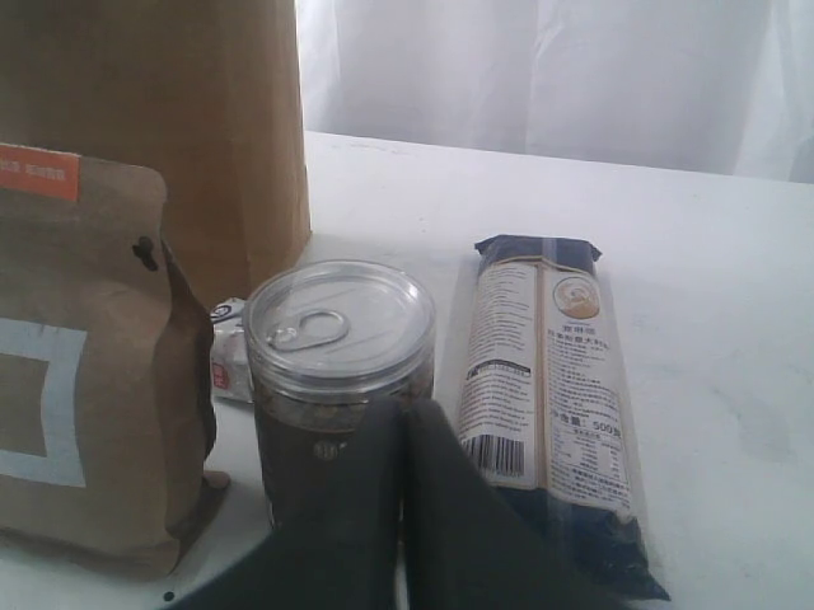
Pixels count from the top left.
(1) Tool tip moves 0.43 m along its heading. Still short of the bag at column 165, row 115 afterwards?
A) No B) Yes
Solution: A) No
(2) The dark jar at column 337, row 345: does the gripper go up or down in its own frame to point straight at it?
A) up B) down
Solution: B) down
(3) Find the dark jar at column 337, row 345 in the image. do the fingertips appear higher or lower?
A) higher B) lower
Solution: B) lower
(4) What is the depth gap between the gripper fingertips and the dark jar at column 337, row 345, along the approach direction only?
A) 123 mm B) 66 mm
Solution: A) 123 mm
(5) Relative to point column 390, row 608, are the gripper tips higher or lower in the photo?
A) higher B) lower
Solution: A) higher
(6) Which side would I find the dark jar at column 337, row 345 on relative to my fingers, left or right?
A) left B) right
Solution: A) left
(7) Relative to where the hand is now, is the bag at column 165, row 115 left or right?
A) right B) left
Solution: B) left
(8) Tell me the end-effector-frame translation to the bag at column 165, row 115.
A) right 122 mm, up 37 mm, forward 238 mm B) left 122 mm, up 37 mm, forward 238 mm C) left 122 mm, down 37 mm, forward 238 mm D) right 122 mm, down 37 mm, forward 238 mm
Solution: B) left 122 mm, up 37 mm, forward 238 mm
